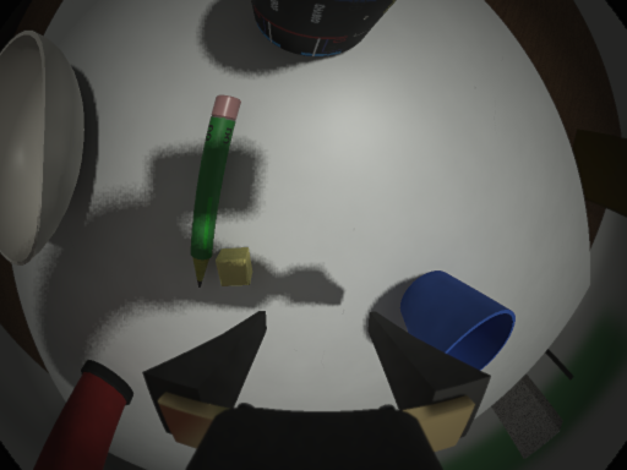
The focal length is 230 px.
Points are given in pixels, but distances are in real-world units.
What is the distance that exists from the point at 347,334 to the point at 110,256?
21.9cm

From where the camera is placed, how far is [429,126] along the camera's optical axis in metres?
0.138

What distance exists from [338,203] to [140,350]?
254mm

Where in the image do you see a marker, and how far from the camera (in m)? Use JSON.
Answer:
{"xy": [212, 180], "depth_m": 0.121}

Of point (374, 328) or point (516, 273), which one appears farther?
point (516, 273)

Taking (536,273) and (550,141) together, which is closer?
(550,141)

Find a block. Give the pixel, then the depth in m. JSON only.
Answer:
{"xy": [234, 267], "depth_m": 0.137}

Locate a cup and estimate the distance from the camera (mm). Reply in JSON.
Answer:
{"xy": [453, 316], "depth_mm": 125}

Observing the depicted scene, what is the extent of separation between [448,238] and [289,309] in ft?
0.472

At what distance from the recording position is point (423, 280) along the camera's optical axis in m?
0.176

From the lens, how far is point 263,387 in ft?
0.711

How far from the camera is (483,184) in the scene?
159mm

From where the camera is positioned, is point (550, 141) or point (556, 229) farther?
point (556, 229)

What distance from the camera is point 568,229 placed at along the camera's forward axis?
8.11 inches

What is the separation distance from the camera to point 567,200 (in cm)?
18.5

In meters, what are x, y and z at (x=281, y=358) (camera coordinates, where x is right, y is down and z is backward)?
(-0.031, 0.117, -0.199)

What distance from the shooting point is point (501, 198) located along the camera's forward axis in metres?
0.167

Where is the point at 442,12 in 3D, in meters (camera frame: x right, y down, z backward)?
(0.101, -0.174, -0.102)

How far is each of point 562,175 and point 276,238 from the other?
0.356 meters

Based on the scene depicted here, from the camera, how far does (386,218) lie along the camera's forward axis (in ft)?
0.522
